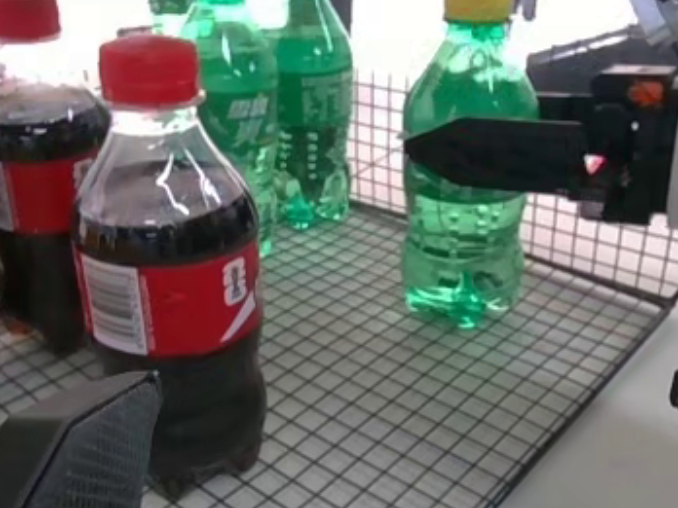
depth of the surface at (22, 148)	31.2 cm
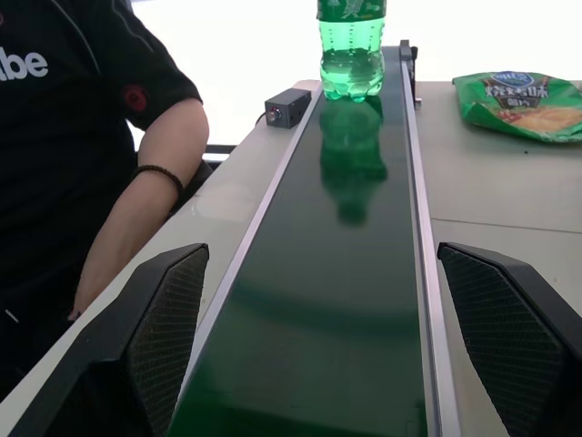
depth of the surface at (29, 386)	21.0 cm
